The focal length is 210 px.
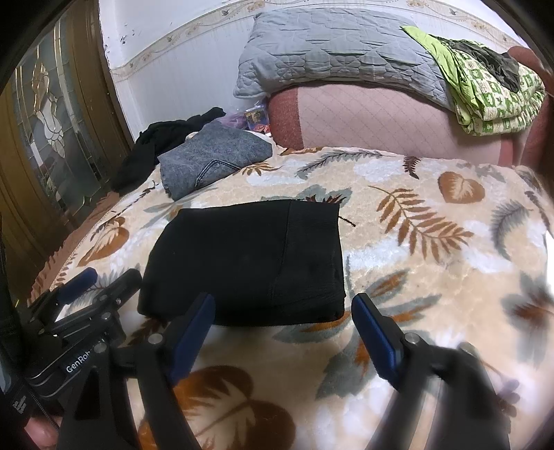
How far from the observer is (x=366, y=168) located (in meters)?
0.382

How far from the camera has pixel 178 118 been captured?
84.9cm

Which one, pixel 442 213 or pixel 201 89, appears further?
pixel 201 89

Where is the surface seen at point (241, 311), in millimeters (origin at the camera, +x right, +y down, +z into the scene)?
(-34, 62, 171)

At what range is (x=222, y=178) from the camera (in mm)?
429

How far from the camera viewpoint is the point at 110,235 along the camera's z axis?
32.3 cm

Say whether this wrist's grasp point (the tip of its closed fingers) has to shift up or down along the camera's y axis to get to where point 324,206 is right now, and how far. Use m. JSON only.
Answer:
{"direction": "up", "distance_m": 0.069}

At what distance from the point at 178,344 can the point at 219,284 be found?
0.397ft

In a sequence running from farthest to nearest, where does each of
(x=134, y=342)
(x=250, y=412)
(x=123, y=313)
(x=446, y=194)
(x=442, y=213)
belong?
1. (x=446, y=194)
2. (x=442, y=213)
3. (x=123, y=313)
4. (x=134, y=342)
5. (x=250, y=412)

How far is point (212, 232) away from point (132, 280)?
11.3 cm

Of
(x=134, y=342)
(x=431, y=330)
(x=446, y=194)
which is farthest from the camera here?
(x=446, y=194)

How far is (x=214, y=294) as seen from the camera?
18.1cm

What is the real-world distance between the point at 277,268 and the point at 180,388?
0.154 m

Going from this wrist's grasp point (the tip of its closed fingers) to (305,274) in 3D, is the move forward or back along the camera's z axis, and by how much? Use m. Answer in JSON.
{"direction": "forward", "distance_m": 0.047}

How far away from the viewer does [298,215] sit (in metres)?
0.216

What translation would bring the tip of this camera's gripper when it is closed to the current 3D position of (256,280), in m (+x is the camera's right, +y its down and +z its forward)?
(-0.023, 0.001, 0.056)

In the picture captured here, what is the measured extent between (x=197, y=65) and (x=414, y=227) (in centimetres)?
100.5

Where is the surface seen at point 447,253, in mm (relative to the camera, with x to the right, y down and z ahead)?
(207, 20, 207)

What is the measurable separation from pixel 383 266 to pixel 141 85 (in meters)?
1.307

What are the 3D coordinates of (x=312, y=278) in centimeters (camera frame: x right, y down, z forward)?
(2.5, 3.4, 17.1)

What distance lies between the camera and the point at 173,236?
0.784 ft

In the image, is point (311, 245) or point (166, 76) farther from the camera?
point (166, 76)

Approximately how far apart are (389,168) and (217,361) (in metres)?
0.429

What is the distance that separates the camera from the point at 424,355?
0.191 feet

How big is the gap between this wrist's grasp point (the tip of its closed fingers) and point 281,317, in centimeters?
4.9

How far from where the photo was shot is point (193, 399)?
0.140 meters

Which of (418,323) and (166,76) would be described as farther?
(166,76)
